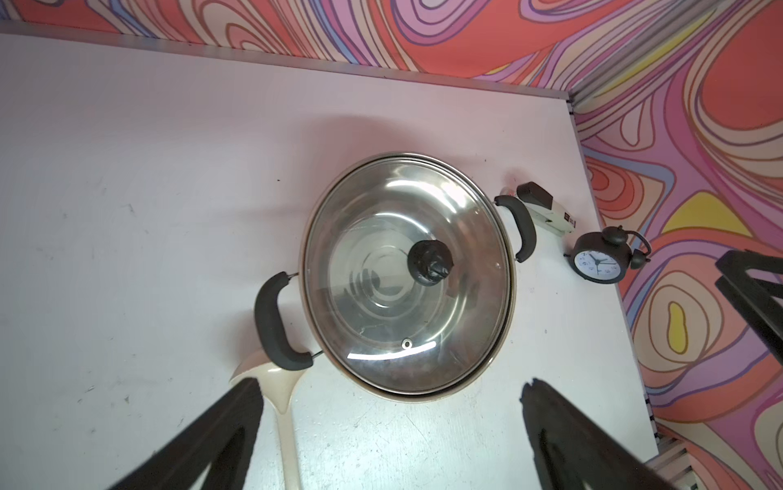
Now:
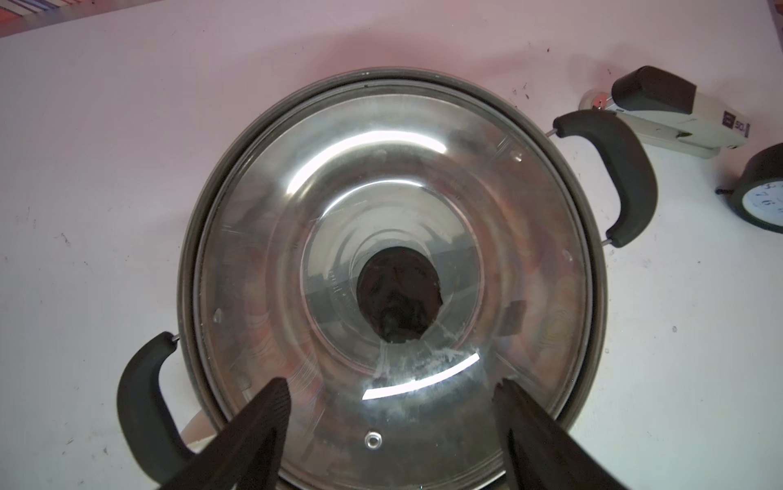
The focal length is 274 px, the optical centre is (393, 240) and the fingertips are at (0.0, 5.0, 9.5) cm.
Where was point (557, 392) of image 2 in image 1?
[490, 337]
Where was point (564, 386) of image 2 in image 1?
[494, 333]
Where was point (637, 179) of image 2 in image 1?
[529, 231]
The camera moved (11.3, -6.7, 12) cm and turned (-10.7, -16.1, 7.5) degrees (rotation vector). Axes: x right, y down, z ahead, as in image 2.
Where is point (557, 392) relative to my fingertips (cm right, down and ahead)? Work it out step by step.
In image 1: (490, 337)
Lens distortion: small
Corrected for the turn = (490, 337) rotated by (10.7, 16.1, -7.5) degrees = (592, 273)
Parallax in y = 273 - 392 = -119 px
Pixels from centre = 273 - 240 = 33 px
Depth = (focal length · move down - pixels from centre · move ahead) / parallax = (274 · (-6.7) - 33 · 12) / (-119) = (-1835.8 - 396) / (-119) = -2231.8 / (-119) = 18.8 cm
Right of the camera ≈ 11.3 cm
Down from the camera ≈ 9.8 cm
From the fingertips = (right, down, depth) - fingertips = (11.3, 9.8, 18.8) - (0.0, 5.0, 9.5) = (11.3, 4.8, 9.3) cm
Is that point where the fingertips would close? no
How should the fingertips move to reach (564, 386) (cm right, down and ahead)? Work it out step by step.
In image 1: (494, 333)
Lens distortion: small
Corrected for the turn = (494, 333) rotated by (10.7, 16.1, -7.5) degrees = (597, 268)
Parallax in y = 268 - 386 = -118 px
Pixels from centre = 268 - 240 = 28 px
Depth = (focal length · move down - pixels from centre · move ahead) / parallax = (274 · (-6.7) - 28 · 12) / (-118) = (-1835.8 - 336) / (-118) = -2171.8 / (-118) = 18.4 cm
Right of the camera ≈ 11.5 cm
Down from the camera ≈ 9.2 cm
From the fingertips = (right, down, depth) - fingertips = (11.5, 9.2, 18.4) - (0.0, 5.0, 9.5) = (11.5, 4.2, 8.9) cm
Is that point where the fingertips would close? no
